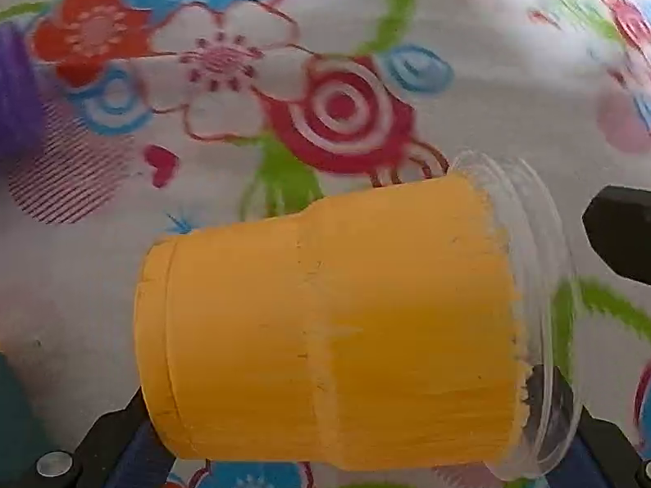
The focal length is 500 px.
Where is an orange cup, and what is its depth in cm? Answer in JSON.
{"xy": [334, 323], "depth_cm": 8.5}
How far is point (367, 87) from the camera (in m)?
0.198
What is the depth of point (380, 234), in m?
0.091
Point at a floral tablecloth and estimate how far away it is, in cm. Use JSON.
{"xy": [432, 51], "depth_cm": 20.5}
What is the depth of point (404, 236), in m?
0.089
